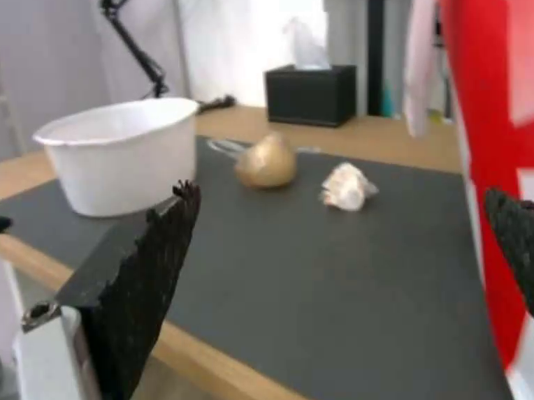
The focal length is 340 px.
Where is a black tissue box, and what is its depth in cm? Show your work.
Location: (304, 97)
Endpoints: (266, 95), (355, 96)
Apparent span = √((355 − 266)² + (96 − 95)²) = 89 px
Real span ≈ 22.5 cm
Depth = focal length × real span ÷ apparent span = 340 × 22.5 ÷ 89 = 86.0 cm
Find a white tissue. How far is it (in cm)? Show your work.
Location: (346, 188)
Endpoints: (330, 175), (362, 206)
Apparent span = √((362 − 330)² + (206 − 175)²) = 45 px
Real span ≈ 6.2 cm
Depth = focal length × real span ÷ apparent span = 340 × 6.2 ÷ 45 = 46.8 cm
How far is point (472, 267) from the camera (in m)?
0.350
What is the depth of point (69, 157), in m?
0.436
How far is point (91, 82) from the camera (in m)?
1.270
